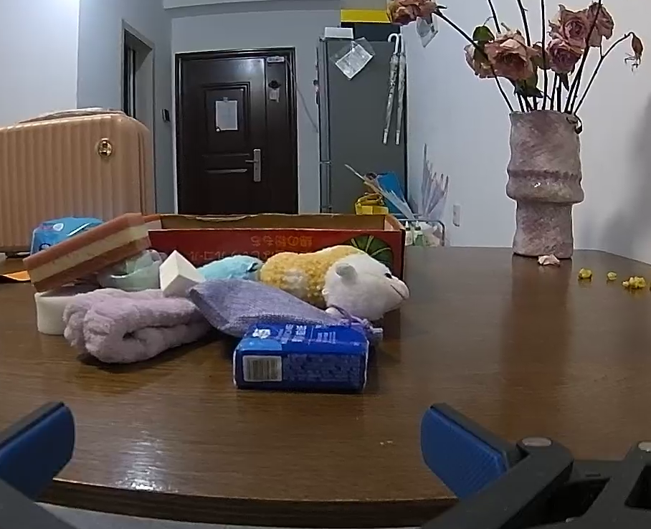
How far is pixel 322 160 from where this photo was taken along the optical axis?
344.1 centimetres

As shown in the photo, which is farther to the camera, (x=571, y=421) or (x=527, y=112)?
(x=527, y=112)

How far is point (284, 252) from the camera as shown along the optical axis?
20.24 inches

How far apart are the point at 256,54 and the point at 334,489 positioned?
5.22 metres

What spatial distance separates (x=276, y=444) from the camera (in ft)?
0.77

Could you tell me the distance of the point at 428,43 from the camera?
8.333 ft

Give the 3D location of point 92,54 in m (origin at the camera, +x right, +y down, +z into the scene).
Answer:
(-1.448, -1.369, 3.000)

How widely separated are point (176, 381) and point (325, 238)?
23.9 centimetres

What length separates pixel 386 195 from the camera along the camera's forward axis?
2.85 meters

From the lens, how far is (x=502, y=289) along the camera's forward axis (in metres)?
0.58

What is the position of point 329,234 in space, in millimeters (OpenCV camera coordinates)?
(4, -28, 505)

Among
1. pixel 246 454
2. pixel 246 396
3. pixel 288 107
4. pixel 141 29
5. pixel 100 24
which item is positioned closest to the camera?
pixel 246 454

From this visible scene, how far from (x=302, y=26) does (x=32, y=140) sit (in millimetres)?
4589

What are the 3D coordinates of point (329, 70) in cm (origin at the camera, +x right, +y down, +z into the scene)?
(5.0, -124.5, 328.4)

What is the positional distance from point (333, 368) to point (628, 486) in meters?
0.23

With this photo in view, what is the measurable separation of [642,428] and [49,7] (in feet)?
11.47

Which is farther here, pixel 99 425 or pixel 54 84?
pixel 54 84

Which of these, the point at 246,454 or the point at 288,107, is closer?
the point at 246,454

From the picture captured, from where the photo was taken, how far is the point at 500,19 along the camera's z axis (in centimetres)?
151.5

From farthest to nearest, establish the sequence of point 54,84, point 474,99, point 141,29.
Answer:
point 141,29 → point 54,84 → point 474,99

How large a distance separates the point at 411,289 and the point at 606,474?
0.50 meters

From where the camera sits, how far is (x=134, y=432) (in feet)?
0.78

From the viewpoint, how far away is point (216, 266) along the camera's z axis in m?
0.45
